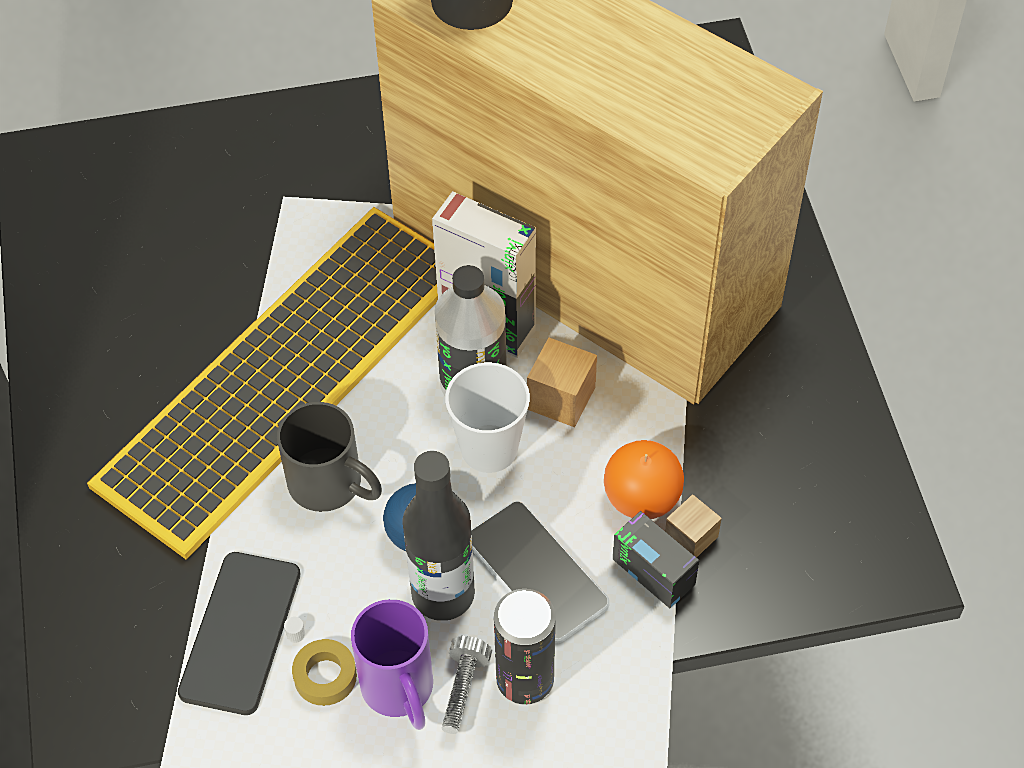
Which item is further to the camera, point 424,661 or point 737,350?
point 737,350

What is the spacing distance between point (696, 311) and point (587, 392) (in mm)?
163

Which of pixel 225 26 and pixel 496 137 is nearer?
pixel 496 137

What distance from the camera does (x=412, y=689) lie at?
1.557m

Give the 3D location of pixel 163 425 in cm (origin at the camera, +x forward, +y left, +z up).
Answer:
(179.3, 34.5, -4.1)

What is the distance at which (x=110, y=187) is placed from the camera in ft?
6.519

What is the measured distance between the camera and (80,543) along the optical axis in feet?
5.714

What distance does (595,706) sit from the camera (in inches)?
64.64

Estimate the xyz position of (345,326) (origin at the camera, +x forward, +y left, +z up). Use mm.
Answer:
(1861, 171, 59)

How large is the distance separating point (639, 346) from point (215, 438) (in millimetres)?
430

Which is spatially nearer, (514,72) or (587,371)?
(514,72)

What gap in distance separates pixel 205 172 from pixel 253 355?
0.270 meters

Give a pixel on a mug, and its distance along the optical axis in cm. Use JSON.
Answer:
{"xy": [319, 444], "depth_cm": 178.5}

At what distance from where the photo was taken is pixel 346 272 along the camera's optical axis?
1896mm

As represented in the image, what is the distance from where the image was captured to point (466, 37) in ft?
5.435

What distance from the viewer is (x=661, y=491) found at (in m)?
1.698

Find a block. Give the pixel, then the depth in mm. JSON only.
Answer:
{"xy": [561, 382], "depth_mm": 1767}

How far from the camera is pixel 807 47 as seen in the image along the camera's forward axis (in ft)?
10.180

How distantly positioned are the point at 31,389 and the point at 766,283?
0.750 metres
